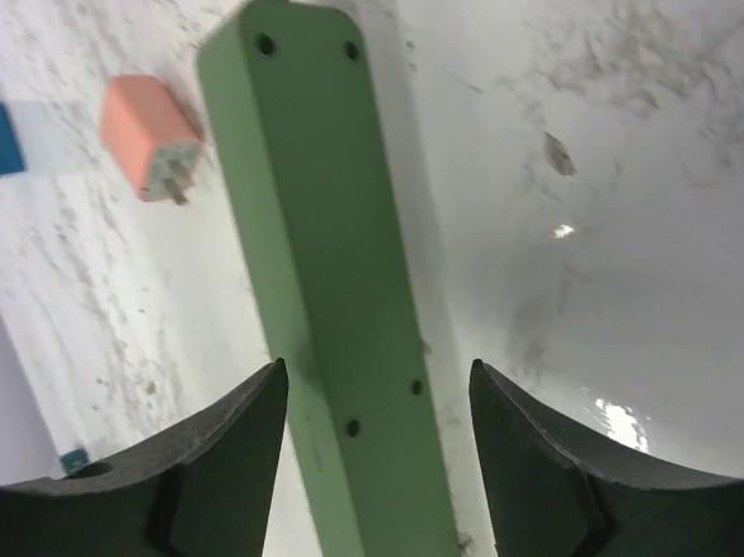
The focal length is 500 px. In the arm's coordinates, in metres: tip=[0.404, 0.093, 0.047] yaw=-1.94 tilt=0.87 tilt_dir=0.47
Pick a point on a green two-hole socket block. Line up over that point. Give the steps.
Green two-hole socket block: at (286, 81)
Where the gripper would land: (444, 340)
Offset right in the picture ≈ -0.028 m
Offset up in the picture ≈ 0.083 m
Picture right, in the arm's axes = (cos(yaw), sin(yaw)) = (cos(-1.94), sin(-1.94)) = (-0.361, -0.933)
Picture up, in the arm's axes = (-sin(yaw), cos(yaw)) = (0.933, -0.361)
Move = offset right × picture right + offset up × picture up = -0.028 × (-0.361, -0.933) + 0.083 × (0.933, -0.361) = (0.088, -0.004) m
Target = tip + move = (0.404, 0.093) + (0.088, -0.004) = (0.492, 0.089) m
Length of the move = √(0.088² + (-0.004)²) = 0.088 m
Lined up to begin with (within 0.02 m)? 0.088 ≥ 0.02, so no
